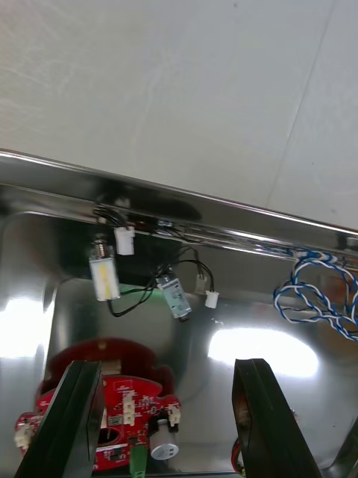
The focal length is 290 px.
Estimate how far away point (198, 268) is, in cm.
16.1
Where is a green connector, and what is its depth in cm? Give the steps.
Pixel: (138, 457)
Edge pixels: (130, 461), (146, 461)
Size in the image = 146 - 130 = 16 px
Real size ≈ 1.0 cm
Distance = focal length * real size / size in the image = 290 * 1.0 / 16 = 18.1 cm
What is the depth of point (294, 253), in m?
0.169
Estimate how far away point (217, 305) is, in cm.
17.1
